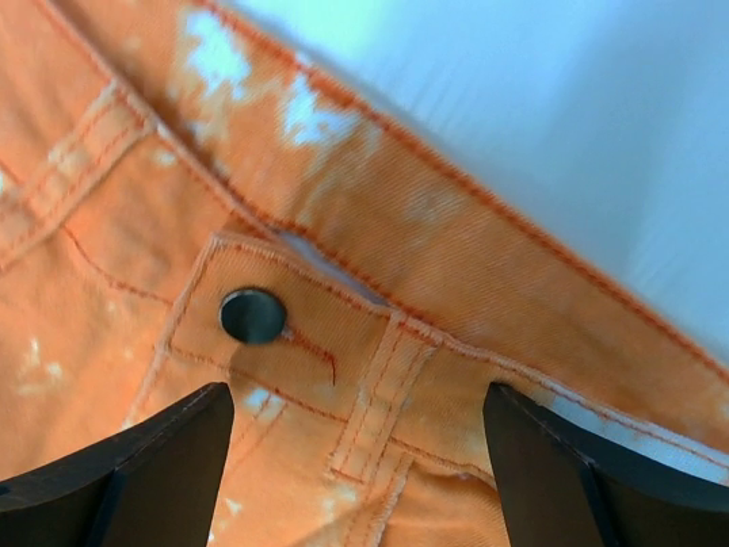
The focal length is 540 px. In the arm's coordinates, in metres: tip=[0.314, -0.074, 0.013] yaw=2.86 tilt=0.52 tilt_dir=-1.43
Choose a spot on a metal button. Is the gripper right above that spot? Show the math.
Metal button: pixel (255, 314)
Where the gripper would land: (355, 397)
Error right in the image ≈ -0.026 m
Error up in the image ≈ 0.025 m
Image right, in the arm's axes = (cos(yaw), sin(yaw)) = (cos(2.86), sin(2.86)) = (-0.961, 0.278)
Image up, in the arm's axes = (-sin(yaw), cos(yaw)) = (-0.278, -0.961)
Move = error right × image right + error up × image up = -0.026 × (-0.961, 0.278) + 0.025 × (-0.278, -0.961) = (0.018, -0.031) m
Goal = tip + move = (0.314, -0.074) + (0.018, -0.031) = (0.332, -0.105) m
Length of the move = √(0.018² + (-0.031)²) = 0.036 m
Lined up (within 0.02 m)? 0.036 ≥ 0.02, so no
